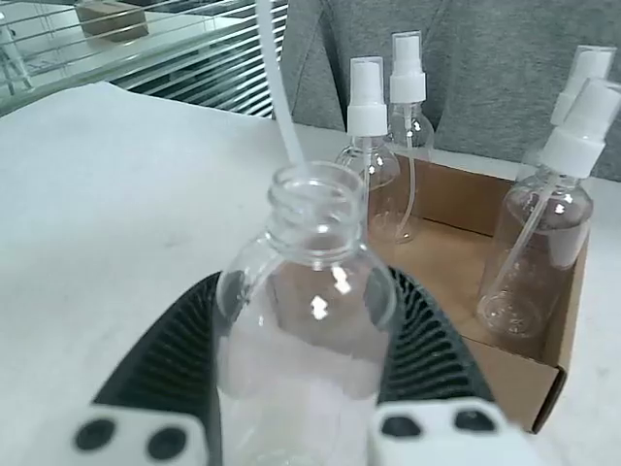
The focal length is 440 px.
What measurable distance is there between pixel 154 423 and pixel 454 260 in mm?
325

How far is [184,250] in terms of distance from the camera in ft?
1.307

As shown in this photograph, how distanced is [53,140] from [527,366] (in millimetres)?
635

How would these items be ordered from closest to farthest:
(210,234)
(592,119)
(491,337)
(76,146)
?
(592,119) < (491,337) < (210,234) < (76,146)

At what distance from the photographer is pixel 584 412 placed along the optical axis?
0.259 meters

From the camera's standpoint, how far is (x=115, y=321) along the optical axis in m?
0.328

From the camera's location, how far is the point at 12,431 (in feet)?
0.842

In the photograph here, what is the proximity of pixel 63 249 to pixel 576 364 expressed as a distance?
1.392ft

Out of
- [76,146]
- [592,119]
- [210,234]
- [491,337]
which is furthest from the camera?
[76,146]

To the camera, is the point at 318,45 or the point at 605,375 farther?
the point at 318,45

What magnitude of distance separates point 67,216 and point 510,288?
0.416 meters

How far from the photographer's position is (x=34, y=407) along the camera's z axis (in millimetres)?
270

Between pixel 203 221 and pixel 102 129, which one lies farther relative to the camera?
pixel 102 129

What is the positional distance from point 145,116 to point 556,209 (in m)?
0.588

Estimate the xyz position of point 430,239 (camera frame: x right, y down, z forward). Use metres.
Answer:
(0.098, 0.005, 0.388)

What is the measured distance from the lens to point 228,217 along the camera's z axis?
0.440 meters

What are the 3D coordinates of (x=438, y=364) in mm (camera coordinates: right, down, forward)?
(26, 29, 96)

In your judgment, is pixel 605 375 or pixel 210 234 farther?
pixel 210 234

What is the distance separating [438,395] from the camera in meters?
0.089

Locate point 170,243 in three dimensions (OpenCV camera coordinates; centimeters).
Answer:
(-13.9, 0.9, 40.8)

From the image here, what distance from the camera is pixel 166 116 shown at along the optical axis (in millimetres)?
647

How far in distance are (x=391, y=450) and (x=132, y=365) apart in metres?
0.054

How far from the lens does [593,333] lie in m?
0.306
